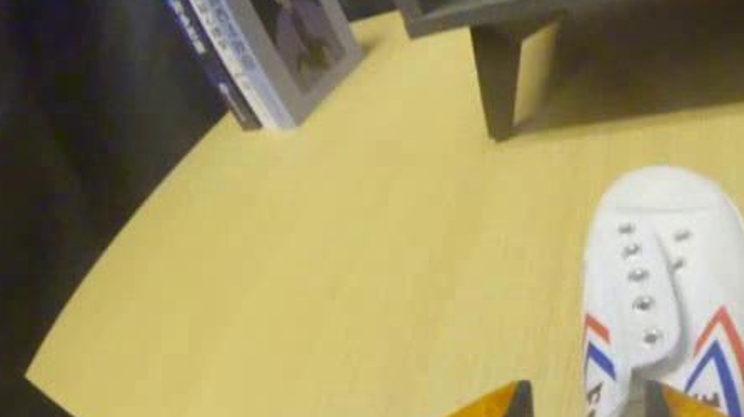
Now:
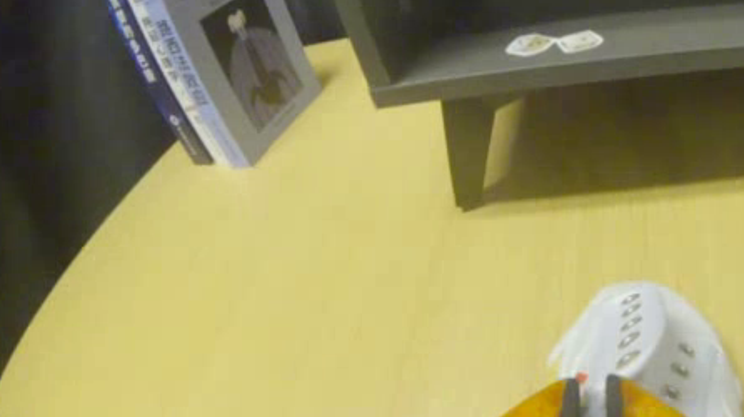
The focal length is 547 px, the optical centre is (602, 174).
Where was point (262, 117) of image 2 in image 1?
[308, 81]
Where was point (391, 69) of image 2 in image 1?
[423, 4]
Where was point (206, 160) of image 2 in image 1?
[254, 125]
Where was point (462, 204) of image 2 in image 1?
[495, 136]
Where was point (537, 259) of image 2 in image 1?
[566, 180]
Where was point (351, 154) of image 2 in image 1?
[390, 109]
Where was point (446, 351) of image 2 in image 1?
[475, 266]
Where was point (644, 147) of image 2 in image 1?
[669, 80]
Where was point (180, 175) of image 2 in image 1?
[230, 142]
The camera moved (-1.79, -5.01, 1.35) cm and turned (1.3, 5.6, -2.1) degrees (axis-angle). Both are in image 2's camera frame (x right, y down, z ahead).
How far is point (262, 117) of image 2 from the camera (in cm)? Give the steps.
Same point in image 1: (308, 81)
Lens distortion: too large to triangulate
Depth ~ 48.8 cm
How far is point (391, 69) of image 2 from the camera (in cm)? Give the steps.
Same point in image 1: (423, 4)
Lens distortion: too large to triangulate
Depth ~ 29.4 cm
